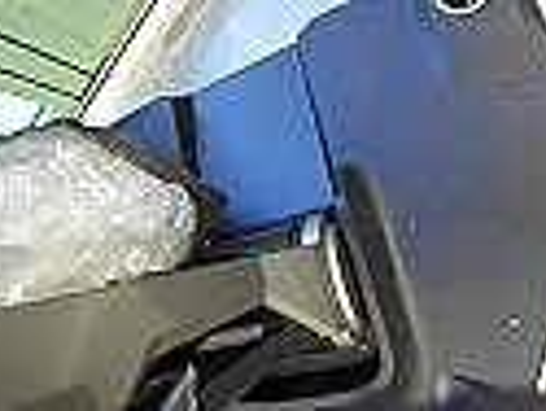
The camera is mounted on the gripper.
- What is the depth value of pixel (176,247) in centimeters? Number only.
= 30
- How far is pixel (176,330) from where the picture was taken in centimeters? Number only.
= 20
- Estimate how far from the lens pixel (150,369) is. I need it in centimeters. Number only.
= 21
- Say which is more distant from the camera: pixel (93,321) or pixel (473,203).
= pixel (473,203)
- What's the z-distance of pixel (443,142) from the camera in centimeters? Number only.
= 38
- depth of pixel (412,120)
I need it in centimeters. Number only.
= 40
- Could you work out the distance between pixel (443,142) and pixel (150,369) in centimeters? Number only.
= 32
